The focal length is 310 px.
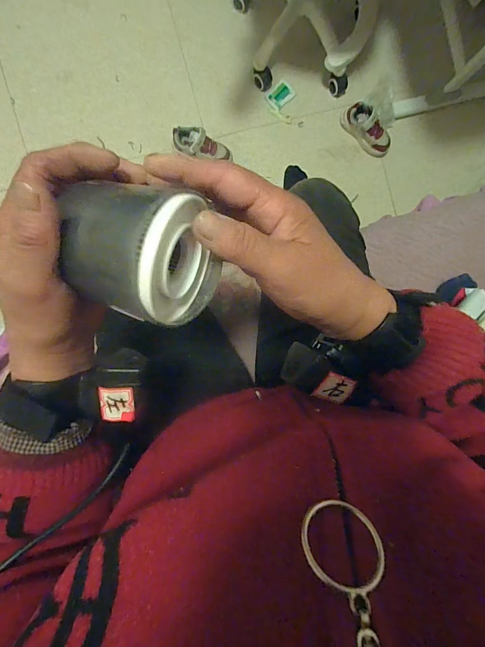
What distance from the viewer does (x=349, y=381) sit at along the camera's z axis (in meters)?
0.220

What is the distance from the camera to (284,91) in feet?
3.657

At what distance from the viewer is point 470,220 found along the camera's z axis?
1.720 ft

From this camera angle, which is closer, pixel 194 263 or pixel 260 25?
pixel 194 263

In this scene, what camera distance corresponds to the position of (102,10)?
105.0cm

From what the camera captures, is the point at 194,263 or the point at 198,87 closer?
the point at 194,263

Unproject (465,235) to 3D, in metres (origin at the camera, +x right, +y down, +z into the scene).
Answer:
(0.370, -0.146, 0.515)

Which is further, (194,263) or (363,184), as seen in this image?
(363,184)

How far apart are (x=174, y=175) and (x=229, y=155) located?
1.025 metres

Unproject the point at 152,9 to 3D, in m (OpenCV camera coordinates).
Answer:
(-0.310, -1.082, 1.066)

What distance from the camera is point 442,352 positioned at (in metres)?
0.195

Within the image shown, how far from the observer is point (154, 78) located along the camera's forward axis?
1063 millimetres

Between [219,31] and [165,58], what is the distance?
0.681ft

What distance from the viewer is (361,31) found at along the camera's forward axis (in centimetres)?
101.8

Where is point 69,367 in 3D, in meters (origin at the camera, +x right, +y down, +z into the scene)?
(-0.117, 0.030, 0.209)

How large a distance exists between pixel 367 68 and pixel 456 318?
1.363 m

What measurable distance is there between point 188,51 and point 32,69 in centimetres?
52.5

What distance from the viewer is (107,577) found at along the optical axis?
0.122 meters

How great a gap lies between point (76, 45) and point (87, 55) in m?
0.053

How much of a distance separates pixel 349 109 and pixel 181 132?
60.0 centimetres

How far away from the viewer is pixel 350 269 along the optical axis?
0.179 metres
